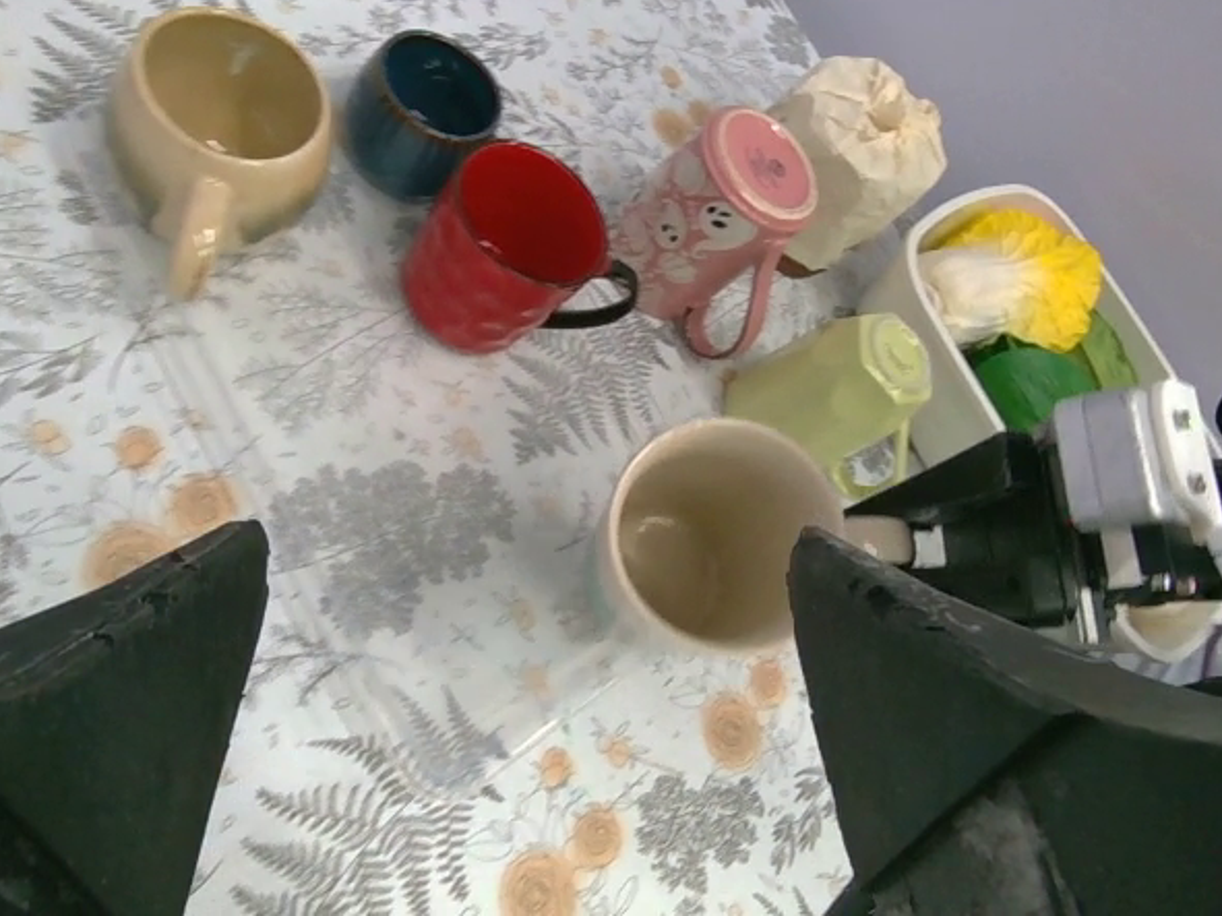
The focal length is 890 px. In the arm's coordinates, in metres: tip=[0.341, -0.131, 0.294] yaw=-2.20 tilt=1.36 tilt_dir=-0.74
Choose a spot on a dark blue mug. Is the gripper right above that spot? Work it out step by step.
Dark blue mug: at (416, 141)
Spot straight below the gripper: (218, 735)
Gap right in the picture ≈ 0.044 m
Gap up in the picture ≈ 0.300 m
Picture right, in the arm's axes = (cos(yaw), sin(yaw)) = (cos(-2.20), sin(-2.20)) = (-0.589, -0.808)
Picture up, in the arm's axes = (-sin(yaw), cos(yaw)) = (0.808, -0.589)
Move = gap right × picture right + gap up × picture up = 0.044 × (-0.589, -0.808) + 0.300 × (0.808, -0.589) = (0.216, -0.212) m
New position = tip + move = (0.341, -0.131) + (0.216, -0.212) = (0.557, -0.343) m
Length of the move = √(0.216² + (-0.212)²) = 0.303 m
Lined up (within 0.02 m)? 0.303 ≥ 0.02, so no
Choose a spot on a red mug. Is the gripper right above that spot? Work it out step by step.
Red mug: at (476, 296)
Spot straight below the gripper: (218, 735)
Gap right in the picture ≈ 0.083 m
Gap up in the picture ≈ 0.212 m
Picture right, in the arm's axes = (cos(yaw), sin(yaw)) = (cos(-2.20), sin(-2.20)) = (-0.589, -0.808)
Picture up, in the arm's axes = (-sin(yaw), cos(yaw)) = (0.808, -0.589)
Move = gap right × picture right + gap up × picture up = 0.083 × (-0.589, -0.808) + 0.212 × (0.808, -0.589) = (0.122, -0.192) m
New position = tip + move = (0.341, -0.131) + (0.122, -0.192) = (0.463, -0.323) m
Length of the move = √(0.122² + (-0.192)²) = 0.227 m
Lined up (within 0.02 m)? 0.227 ≥ 0.02, so no
